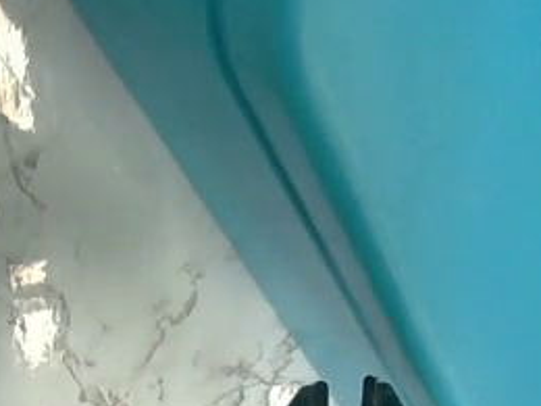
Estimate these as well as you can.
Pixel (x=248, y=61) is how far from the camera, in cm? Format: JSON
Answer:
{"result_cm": 10.6}
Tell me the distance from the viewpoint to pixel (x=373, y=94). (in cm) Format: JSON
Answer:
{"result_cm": 10.8}
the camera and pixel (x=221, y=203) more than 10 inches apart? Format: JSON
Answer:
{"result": false}
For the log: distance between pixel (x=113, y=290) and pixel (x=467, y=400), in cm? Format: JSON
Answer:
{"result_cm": 7.8}
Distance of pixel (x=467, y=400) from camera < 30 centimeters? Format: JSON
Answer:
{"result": true}
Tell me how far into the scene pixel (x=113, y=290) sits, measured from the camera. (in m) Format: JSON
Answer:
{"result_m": 0.176}
